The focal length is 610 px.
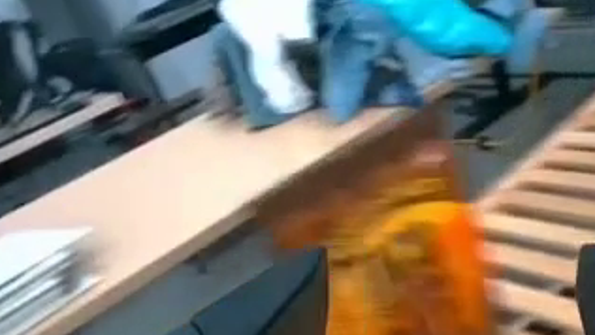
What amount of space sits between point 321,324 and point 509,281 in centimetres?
24.5

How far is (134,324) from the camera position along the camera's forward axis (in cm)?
285.8

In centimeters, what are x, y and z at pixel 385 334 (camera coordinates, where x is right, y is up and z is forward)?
(3.3, -6.2, 22.5)

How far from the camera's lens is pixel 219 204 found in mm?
1152

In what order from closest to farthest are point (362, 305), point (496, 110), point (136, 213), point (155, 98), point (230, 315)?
1. point (230, 315)
2. point (362, 305)
3. point (136, 213)
4. point (496, 110)
5. point (155, 98)

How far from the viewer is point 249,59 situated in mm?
1547

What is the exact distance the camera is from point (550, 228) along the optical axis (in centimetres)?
32.8

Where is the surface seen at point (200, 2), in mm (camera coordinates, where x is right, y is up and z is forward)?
(-580, 1020, 3935)

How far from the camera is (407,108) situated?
1263 mm

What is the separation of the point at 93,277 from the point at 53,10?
3.203m

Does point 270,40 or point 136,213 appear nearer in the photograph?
point 136,213

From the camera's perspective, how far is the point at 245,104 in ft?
5.168

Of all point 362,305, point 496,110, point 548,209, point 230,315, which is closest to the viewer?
point 230,315

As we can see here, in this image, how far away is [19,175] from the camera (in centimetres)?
251.9

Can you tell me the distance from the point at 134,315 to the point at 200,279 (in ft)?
1.069

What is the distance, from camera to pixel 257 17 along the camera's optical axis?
1.468 metres

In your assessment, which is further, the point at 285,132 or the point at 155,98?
the point at 155,98

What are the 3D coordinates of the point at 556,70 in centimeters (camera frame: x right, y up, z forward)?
(132.9, 50.0, 297.2)

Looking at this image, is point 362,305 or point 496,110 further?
point 496,110

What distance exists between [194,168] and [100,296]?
49.1 cm

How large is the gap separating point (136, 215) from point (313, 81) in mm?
474

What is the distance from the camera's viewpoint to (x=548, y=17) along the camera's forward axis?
1.410 m

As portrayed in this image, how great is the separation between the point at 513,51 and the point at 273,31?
553 mm
